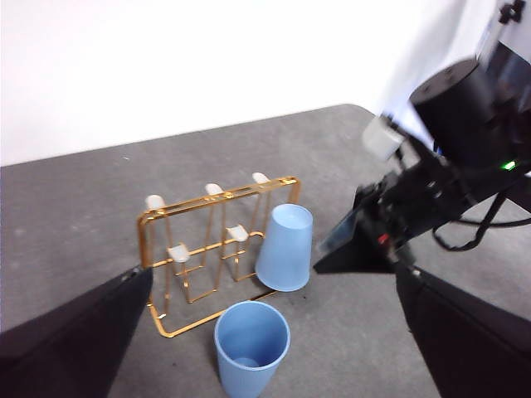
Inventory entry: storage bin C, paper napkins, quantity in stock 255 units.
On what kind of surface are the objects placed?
A dark grey surface
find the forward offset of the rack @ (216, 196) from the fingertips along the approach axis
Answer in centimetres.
35.3
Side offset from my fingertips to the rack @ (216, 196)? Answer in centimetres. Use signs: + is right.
-7.2
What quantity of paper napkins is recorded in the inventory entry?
The recorded quantity is 255 units.
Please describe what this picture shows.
A black robotic gripper is positioned near a gold-coloured wire rack and two blue cups on a dark grey surface, with a plain white background behind them.
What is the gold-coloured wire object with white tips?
It is a rack.
